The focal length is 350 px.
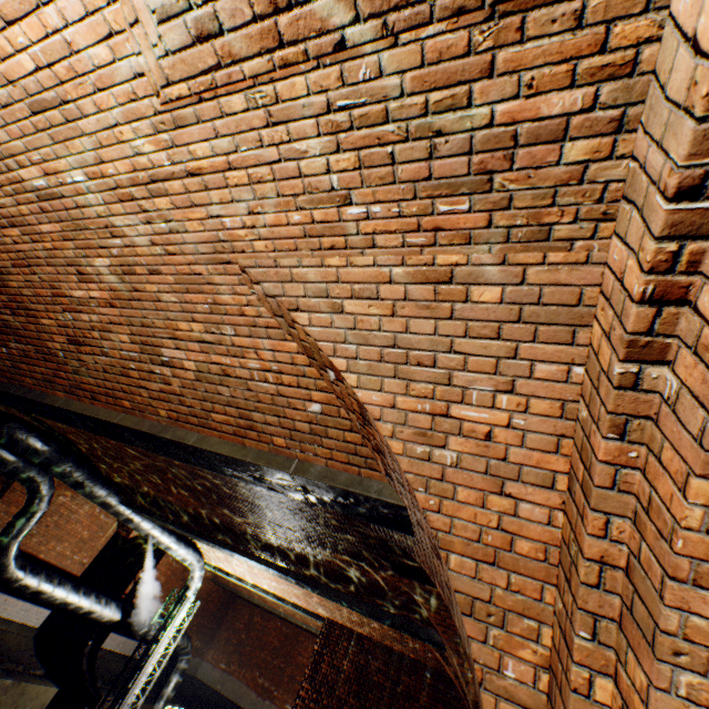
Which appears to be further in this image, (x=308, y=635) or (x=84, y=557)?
(x=308, y=635)

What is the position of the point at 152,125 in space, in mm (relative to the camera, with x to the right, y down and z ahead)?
(-1035, -1171, 1814)

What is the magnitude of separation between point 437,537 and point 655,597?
109 cm

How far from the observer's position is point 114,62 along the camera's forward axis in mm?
1644

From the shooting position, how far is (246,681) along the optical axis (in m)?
18.0

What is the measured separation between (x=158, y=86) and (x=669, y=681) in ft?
9.43

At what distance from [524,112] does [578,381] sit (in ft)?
3.78

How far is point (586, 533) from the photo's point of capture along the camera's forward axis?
1325 millimetres

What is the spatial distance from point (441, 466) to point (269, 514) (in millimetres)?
5202

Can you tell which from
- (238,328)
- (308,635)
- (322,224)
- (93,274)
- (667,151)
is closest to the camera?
(667,151)

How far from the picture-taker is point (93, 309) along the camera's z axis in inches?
132

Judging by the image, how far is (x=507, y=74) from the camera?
118 cm

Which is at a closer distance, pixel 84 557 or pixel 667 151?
pixel 667 151

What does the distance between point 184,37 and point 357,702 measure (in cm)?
1293

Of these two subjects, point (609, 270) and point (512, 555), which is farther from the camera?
point (512, 555)

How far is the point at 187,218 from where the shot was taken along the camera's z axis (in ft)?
7.12

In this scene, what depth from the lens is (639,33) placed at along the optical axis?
3.32 feet

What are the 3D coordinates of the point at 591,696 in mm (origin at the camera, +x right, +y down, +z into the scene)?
(860, 1243, 1289)

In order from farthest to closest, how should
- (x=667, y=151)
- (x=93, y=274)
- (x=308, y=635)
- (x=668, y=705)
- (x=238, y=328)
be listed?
(x=308, y=635) > (x=93, y=274) > (x=238, y=328) > (x=668, y=705) > (x=667, y=151)

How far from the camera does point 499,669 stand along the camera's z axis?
175cm

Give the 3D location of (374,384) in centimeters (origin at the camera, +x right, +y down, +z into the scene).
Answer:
(12, 18, 214)

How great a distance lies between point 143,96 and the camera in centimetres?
172

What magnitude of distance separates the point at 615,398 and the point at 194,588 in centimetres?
1513
